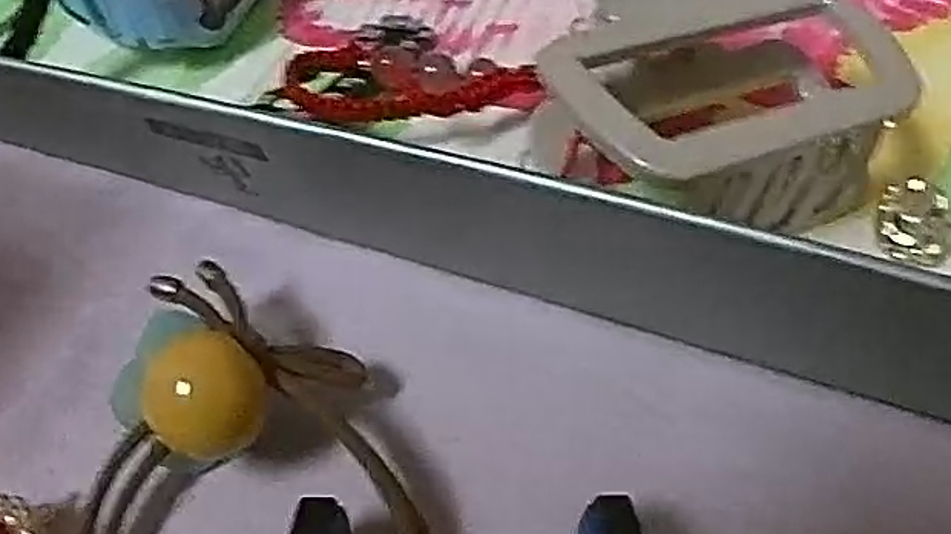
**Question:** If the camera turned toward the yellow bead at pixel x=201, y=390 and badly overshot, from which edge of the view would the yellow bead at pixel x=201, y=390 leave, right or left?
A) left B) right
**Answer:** B

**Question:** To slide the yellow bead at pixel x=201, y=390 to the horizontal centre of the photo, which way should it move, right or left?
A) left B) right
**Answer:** B

